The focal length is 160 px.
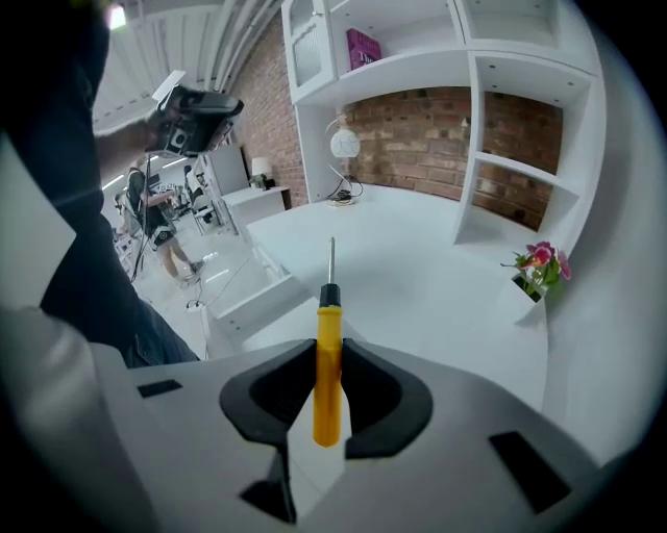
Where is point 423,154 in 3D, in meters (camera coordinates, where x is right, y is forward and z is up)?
(0.390, 0.553, 0.481)

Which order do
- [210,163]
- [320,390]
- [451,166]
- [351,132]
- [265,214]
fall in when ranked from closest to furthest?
1. [320,390]
2. [451,166]
3. [351,132]
4. [265,214]
5. [210,163]

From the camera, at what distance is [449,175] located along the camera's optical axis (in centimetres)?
51.9

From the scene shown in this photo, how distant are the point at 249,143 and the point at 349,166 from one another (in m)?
2.000

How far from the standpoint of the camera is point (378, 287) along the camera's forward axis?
0.306 meters

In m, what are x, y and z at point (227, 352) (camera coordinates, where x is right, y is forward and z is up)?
(-0.251, 0.296, -0.208)

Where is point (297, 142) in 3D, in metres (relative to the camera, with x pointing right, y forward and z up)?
(-0.315, 1.108, 1.026)

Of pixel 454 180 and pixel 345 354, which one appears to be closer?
pixel 345 354

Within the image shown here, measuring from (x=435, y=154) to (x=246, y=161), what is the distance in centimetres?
289.6

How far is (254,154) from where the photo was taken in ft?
6.035

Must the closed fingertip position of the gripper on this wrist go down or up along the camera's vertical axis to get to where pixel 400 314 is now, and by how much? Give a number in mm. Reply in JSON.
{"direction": "down", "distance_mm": 35}

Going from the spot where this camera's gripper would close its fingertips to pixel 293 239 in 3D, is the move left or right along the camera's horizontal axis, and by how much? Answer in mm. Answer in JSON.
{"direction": "left", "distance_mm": 133}

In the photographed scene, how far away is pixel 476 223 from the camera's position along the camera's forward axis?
1.499 feet

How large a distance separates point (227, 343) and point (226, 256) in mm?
2168

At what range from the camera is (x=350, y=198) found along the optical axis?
761 millimetres

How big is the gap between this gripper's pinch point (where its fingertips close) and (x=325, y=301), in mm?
26

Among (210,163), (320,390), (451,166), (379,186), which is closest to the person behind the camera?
(320,390)

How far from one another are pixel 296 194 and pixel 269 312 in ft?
4.609

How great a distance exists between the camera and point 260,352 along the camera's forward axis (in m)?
0.077

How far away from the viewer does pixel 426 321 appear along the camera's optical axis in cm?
23.3

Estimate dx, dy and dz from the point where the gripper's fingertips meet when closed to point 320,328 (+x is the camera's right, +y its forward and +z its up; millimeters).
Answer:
(-4, 3, 5)

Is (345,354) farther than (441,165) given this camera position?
No

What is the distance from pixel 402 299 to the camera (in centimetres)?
27.5

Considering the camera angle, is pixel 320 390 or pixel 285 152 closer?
pixel 320 390

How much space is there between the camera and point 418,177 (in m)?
0.628

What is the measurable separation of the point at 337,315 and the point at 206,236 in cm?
383.0

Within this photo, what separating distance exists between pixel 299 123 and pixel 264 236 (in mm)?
575
